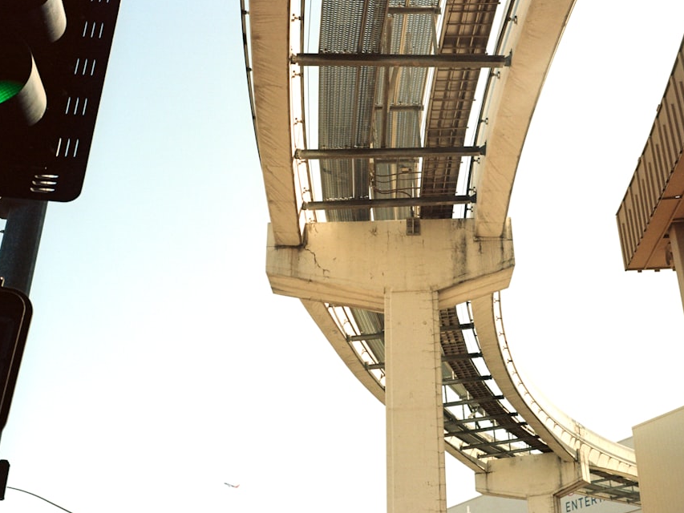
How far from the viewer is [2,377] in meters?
1.57

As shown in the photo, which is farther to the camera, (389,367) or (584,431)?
(584,431)

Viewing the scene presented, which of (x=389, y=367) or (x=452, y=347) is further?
(x=452, y=347)

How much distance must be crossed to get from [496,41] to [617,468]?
26658mm

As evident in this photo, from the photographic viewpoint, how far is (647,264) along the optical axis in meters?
9.84

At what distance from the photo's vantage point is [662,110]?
26.1 feet

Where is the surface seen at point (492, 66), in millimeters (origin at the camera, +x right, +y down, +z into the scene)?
(2539, -3206, 12663)

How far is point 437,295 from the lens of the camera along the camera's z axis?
55.3ft

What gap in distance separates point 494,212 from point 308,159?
161 inches

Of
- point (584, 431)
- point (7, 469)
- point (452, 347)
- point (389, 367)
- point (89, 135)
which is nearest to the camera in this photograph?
point (89, 135)

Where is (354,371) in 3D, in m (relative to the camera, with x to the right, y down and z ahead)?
(0.42, 3.96, 26.00)

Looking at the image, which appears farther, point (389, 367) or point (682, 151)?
point (389, 367)

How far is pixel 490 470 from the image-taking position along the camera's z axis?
38.0 m

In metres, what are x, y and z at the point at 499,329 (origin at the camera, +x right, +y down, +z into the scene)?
(4.78, 2.22, 22.71)

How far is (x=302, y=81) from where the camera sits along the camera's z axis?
44.8ft

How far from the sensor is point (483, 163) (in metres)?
14.7

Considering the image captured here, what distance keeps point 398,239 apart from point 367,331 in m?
7.60

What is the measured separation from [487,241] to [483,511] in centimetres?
3941

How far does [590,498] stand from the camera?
43.6 meters

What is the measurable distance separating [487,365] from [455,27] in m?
15.2

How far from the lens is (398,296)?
16.9m

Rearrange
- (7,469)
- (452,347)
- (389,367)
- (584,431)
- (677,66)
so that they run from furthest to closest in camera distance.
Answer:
(584,431), (452,347), (389,367), (677,66), (7,469)

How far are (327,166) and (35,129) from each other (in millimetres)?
14293
